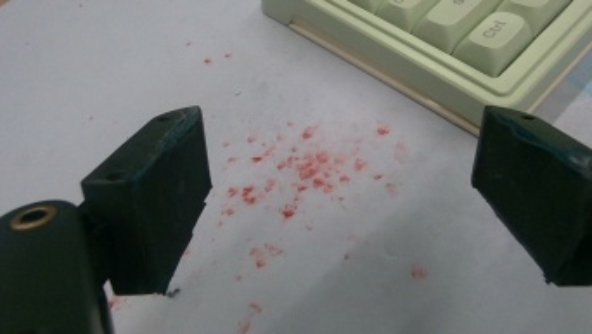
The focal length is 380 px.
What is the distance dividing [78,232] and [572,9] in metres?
0.16

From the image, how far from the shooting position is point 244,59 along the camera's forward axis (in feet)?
0.65

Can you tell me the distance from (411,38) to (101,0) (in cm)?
24.4

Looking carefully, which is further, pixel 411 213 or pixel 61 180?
pixel 61 180

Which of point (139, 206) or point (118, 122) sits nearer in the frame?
point (139, 206)

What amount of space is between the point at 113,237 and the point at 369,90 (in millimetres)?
121

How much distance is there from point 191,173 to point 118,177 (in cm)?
2.2

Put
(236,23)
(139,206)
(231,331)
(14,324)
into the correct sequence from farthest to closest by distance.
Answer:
(236,23)
(231,331)
(139,206)
(14,324)

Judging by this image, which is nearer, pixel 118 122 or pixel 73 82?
pixel 118 122

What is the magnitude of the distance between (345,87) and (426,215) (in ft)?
0.23

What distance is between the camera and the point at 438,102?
0.14 metres

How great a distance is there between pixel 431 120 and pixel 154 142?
10.6cm

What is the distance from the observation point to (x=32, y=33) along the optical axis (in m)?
0.28

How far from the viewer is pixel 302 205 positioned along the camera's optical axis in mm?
146

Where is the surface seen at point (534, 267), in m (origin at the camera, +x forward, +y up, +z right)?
(0.111, -0.031, 0.073)

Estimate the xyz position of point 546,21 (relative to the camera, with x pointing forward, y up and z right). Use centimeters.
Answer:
(12.5, 5.2, 8.9)

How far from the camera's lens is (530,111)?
0.13m

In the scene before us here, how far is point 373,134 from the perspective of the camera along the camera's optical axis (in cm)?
15.2

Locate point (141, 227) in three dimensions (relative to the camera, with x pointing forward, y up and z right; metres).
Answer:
(0.076, -0.012, -0.030)

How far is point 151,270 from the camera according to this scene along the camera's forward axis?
0.08m

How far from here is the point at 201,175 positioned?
0.334 ft

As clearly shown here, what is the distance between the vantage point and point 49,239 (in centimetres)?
6.7

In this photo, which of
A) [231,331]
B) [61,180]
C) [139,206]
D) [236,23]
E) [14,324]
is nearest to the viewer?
[14,324]
